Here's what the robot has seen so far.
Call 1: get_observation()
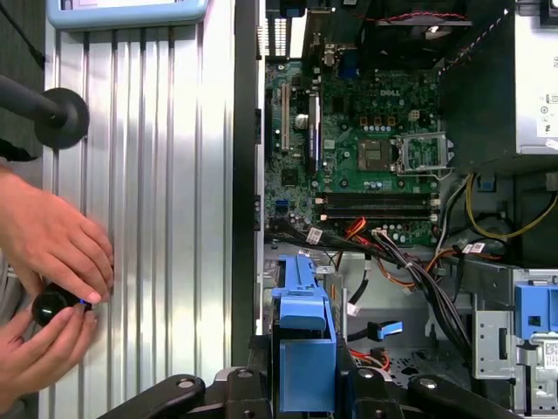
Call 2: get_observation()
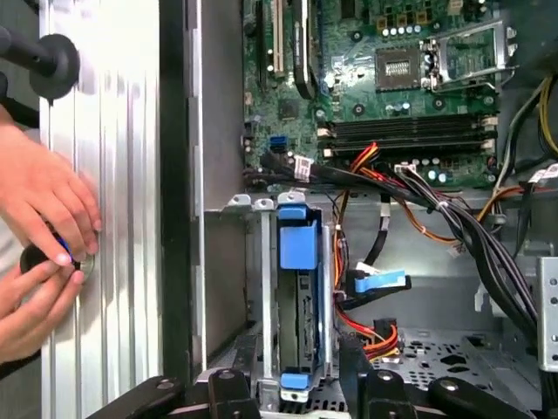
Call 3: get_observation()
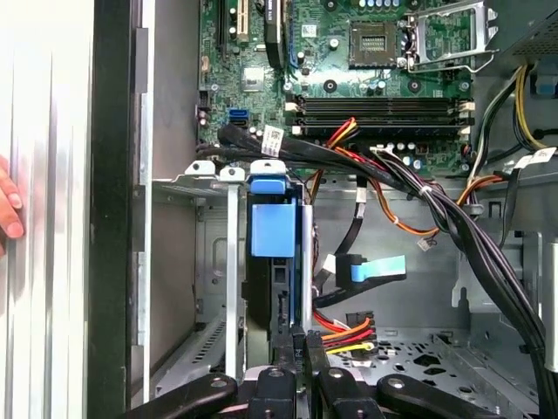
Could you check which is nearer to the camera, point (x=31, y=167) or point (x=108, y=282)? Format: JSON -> {"estimate": "point (x=108, y=282)"}
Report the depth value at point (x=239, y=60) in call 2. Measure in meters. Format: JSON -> {"estimate_m": 0.365}
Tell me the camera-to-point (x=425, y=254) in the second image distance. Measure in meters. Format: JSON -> {"estimate_m": 0.346}
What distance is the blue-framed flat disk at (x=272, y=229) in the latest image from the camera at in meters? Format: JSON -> {"estimate_m": 0.172}
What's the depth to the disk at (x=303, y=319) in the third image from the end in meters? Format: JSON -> {"estimate_m": 0.133}
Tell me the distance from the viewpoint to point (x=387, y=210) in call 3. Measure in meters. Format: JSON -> {"estimate_m": 0.293}
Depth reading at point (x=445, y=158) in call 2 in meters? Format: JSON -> {"estimate_m": 0.321}
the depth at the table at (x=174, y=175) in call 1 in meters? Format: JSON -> {"estimate_m": 0.473}
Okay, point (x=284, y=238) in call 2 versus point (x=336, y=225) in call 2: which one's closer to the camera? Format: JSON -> {"estimate": "point (x=284, y=238) in call 2"}
